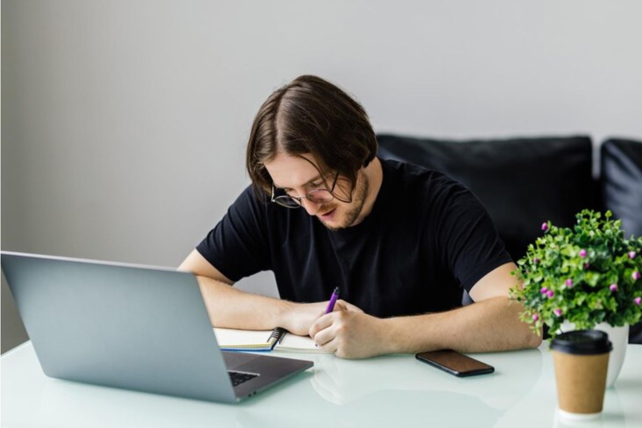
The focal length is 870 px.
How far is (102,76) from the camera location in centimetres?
286

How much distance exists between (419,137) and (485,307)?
3.12ft

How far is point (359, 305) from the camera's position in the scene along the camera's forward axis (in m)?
1.98

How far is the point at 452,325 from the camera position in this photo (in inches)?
61.9

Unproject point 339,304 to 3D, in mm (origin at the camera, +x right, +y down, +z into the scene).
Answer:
(36, 178, 1705)

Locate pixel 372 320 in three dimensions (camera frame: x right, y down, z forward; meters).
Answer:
(0.09, 0.19, 1.56)

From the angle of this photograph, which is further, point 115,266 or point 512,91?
point 512,91

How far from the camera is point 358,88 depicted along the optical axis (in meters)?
2.71

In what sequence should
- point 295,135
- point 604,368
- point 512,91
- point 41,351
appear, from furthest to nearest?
point 512,91, point 295,135, point 41,351, point 604,368

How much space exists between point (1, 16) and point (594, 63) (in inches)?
73.8

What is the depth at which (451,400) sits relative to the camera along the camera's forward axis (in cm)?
132

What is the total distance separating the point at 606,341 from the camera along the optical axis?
4.00 ft

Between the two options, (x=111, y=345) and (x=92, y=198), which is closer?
(x=111, y=345)

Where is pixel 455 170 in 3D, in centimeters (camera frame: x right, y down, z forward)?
(36, -12, 237)

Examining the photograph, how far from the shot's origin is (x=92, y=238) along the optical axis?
2945mm

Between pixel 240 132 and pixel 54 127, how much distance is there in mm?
637

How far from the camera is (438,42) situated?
264 centimetres

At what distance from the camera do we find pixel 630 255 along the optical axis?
50.3 inches

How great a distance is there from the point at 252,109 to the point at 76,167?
641mm

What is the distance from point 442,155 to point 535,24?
20.6 inches

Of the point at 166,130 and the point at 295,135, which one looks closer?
the point at 295,135

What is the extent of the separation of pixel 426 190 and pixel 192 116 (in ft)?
3.66

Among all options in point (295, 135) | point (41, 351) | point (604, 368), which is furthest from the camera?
point (295, 135)
